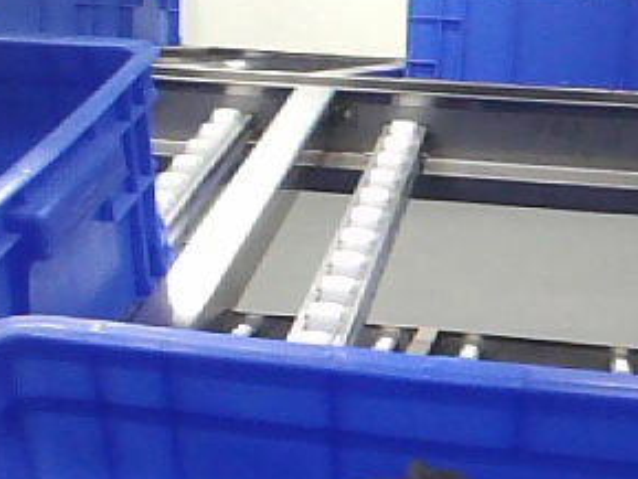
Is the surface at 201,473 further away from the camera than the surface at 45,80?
No.
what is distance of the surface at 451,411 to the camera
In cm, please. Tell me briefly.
37.6 centimetres, roughly.
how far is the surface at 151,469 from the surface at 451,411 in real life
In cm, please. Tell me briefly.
Best guess: 12.5 centimetres.
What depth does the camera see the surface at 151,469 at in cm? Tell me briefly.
Estimated at 42.5 centimetres.
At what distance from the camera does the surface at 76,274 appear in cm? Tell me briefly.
About 60.6 centimetres.
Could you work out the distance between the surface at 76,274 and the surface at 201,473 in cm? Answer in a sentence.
It comes to 21.7 centimetres.
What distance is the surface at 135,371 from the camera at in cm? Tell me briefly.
Close to 40.4 centimetres.
